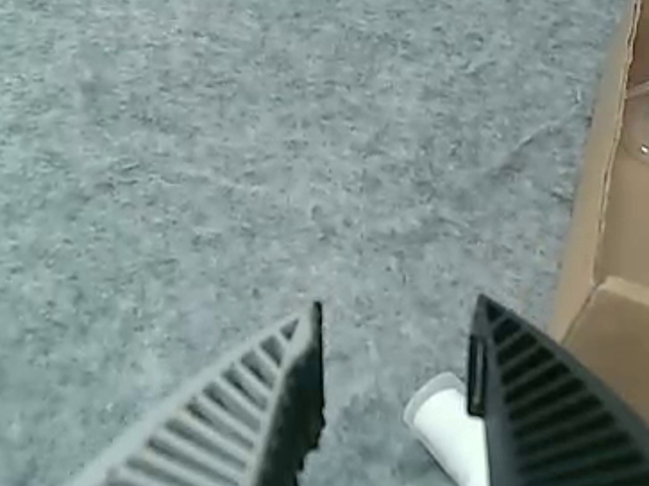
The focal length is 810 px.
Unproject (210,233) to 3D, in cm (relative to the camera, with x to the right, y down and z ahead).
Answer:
(-3.4, -0.3, 24.8)

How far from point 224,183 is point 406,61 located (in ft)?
0.302

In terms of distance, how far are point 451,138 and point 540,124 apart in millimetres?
36

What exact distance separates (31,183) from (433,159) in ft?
0.418

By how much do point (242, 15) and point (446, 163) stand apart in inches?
4.12

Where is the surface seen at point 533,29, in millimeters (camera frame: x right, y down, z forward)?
(86, -88, 322)

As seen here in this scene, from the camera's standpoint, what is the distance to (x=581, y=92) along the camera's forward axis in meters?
0.301

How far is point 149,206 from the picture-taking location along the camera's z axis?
25.4 cm

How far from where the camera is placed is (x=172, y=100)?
283mm

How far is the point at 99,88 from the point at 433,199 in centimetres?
12.1

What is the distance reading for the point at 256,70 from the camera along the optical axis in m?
0.296

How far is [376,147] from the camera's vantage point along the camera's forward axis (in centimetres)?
27.7

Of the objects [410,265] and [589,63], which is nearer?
[410,265]

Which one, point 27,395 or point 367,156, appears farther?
point 367,156

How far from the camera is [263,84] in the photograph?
0.291 metres

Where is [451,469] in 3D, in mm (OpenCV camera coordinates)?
(31, 55, 198)

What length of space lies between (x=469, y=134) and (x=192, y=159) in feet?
0.317

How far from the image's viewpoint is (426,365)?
0.223 meters

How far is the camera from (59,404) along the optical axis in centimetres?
21.5

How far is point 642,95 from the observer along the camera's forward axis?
0.293 metres
